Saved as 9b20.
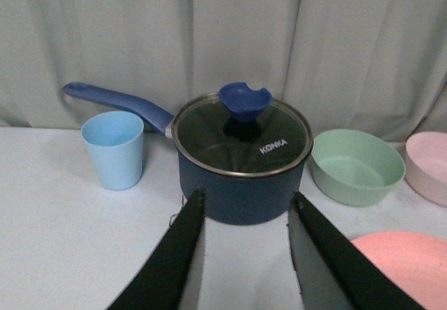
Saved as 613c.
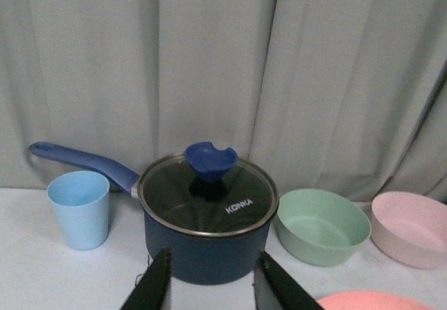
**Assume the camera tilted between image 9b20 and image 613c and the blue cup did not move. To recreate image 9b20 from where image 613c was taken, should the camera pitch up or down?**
down

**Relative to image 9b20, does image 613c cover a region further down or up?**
up

